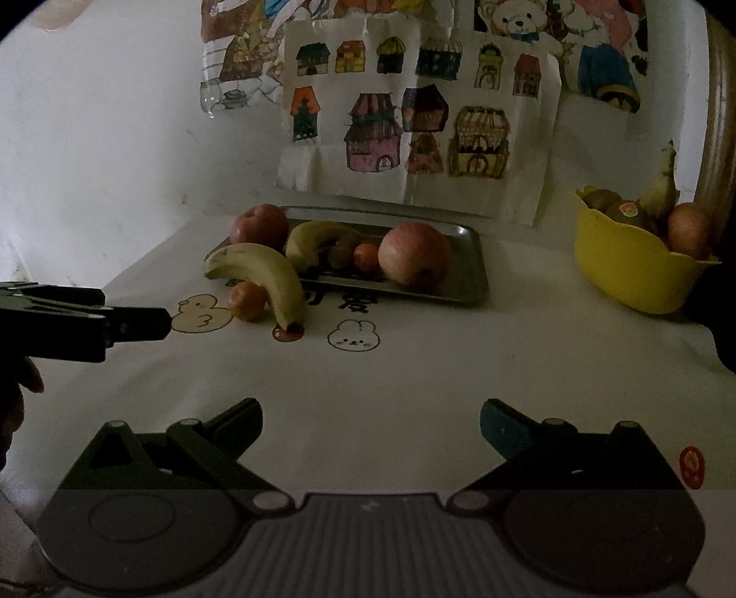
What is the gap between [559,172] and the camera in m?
0.39

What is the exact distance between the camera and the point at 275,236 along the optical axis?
36.2 cm

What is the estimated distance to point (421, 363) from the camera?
0.25m

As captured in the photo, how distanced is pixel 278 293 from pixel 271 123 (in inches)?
12.41

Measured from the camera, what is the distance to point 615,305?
326mm

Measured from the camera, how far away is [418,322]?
0.29 m

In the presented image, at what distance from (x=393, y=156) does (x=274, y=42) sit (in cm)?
25.1

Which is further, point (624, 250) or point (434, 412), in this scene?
point (624, 250)

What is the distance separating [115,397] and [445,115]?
0.47 m

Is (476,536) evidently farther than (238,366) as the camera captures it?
No

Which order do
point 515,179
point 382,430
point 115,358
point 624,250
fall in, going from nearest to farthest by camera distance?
1. point 382,430
2. point 115,358
3. point 624,250
4. point 515,179

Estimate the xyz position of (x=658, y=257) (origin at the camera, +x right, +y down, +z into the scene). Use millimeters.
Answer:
(280, -59, 241)

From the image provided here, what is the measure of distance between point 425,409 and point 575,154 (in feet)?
1.34

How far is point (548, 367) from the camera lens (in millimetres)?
246

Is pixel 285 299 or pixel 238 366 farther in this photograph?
pixel 285 299

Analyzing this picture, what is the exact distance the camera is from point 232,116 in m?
0.42

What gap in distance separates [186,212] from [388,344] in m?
0.48

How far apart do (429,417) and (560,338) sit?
0.16 metres

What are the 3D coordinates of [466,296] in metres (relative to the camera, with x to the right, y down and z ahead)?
(0.087, -0.019, 0.308)

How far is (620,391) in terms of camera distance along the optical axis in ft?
0.72

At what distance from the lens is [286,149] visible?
44.3 cm

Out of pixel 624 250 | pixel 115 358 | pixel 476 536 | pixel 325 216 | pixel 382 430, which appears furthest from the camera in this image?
pixel 325 216

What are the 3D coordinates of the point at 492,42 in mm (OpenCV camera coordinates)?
(154, -352, 310)
